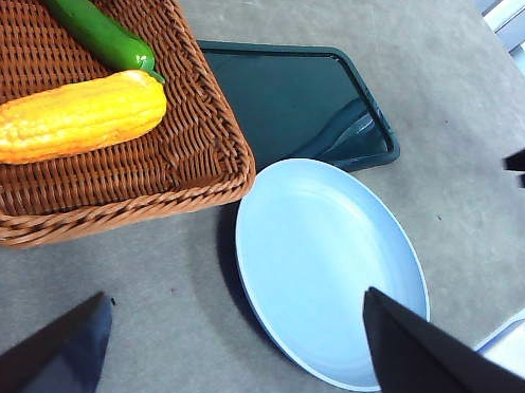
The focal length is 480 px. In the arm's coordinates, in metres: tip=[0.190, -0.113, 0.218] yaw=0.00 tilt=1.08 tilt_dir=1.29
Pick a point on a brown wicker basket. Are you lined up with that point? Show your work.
Brown wicker basket: pixel (109, 217)
Spot straight below the gripper: below the image
Gap right in the image: about -0.016 m
Gap up in the image: about 0.101 m
Image right, in the arm's axes = (cos(yaw), sin(yaw)) = (cos(0.00), sin(0.00)) = (1.000, 0.000)
Image up, in the arm's axes = (-sin(yaw), cos(yaw)) = (0.000, 1.000)
Move = gap right * image right + gap up * image up = -0.016 * (1.000, 0.000) + 0.101 * (0.000, 1.000) = (-0.016, 0.101) m
Target = tip + move = (0.190, -0.113) + (-0.016, 0.101) = (0.174, -0.012) m
Length of the move = sqrt((-0.016)^2 + 0.101^2) = 0.102 m
Lined up (within 0.02 m)? 0.102 >= 0.02, so no
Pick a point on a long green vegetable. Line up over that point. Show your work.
Long green vegetable: pixel (83, 19)
Spot straight below the gripper: below the image
Gap right in the image: about -0.061 m
Gap up in the image: about 0.281 m
Image right, in the arm's axes = (cos(yaw), sin(yaw)) = (cos(0.00), sin(0.00)) = (1.000, 0.000)
Image up, in the arm's axes = (-sin(yaw), cos(yaw)) = (0.000, 1.000)
Move = gap right * image right + gap up * image up = -0.061 * (1.000, 0.000) + 0.281 * (0.000, 1.000) = (-0.061, 0.281) m
Target = tip + move = (0.190, -0.113) + (-0.061, 0.281) = (0.129, 0.168) m
Length of the move = sqrt((-0.061)^2 + 0.281^2) = 0.288 m
Lined up to begin with (within 0.02 m)? 0.288 >= 0.02, so no
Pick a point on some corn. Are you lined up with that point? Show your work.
Corn: pixel (67, 118)
Spot straight below the gripper: below the image
Gap right in the image: about -0.052 m
Gap up in the image: about 0.164 m
Image right, in the arm's axes = (cos(yaw), sin(yaw)) = (cos(0.00), sin(0.00)) = (1.000, 0.000)
Image up, in the arm's axes = (-sin(yaw), cos(yaw)) = (0.000, 1.000)
Move = gap right * image right + gap up * image up = -0.052 * (1.000, 0.000) + 0.164 * (0.000, 1.000) = (-0.052, 0.164) m
Target = tip + move = (0.190, -0.113) + (-0.052, 0.164) = (0.138, 0.051) m
Length of the move = sqrt((-0.052)^2 + 0.164^2) = 0.172 m
Lined up (within 0.02 m)? 0.172 >= 0.02, so no
